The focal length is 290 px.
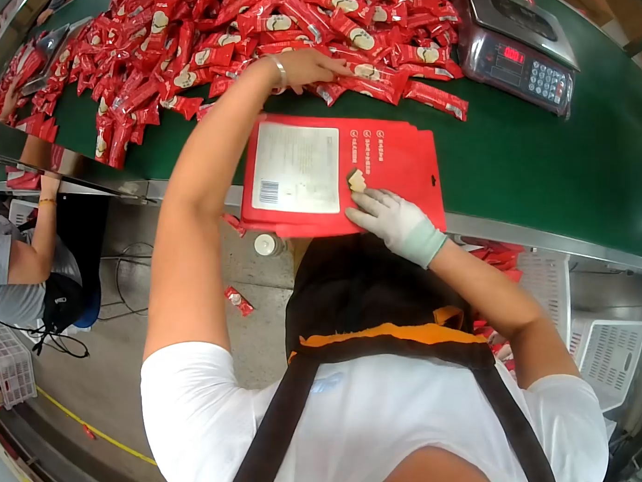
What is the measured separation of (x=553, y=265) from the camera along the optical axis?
0.77 metres

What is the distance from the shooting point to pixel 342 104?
0.50m

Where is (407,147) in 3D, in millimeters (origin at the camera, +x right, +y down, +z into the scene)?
(160, -173, 493)

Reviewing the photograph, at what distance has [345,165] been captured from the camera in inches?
19.55

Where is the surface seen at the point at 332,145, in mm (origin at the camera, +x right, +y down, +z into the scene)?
(20, -171, 495)

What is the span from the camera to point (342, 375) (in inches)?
9.77

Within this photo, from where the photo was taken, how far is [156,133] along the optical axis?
51.8 centimetres

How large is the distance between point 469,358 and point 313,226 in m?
0.31

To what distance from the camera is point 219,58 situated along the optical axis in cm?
44.5

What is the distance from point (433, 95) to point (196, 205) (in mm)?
478

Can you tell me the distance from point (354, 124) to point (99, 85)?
0.70 metres

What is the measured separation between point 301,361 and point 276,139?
1.201 ft

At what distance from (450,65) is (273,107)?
395mm

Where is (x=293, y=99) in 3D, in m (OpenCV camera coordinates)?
(-0.054, -0.278, 0.510)

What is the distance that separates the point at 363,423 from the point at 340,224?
33.3 centimetres

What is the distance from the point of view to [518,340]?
0.33 metres

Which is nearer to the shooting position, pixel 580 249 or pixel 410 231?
pixel 410 231

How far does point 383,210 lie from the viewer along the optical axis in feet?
1.38

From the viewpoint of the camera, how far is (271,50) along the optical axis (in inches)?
17.60
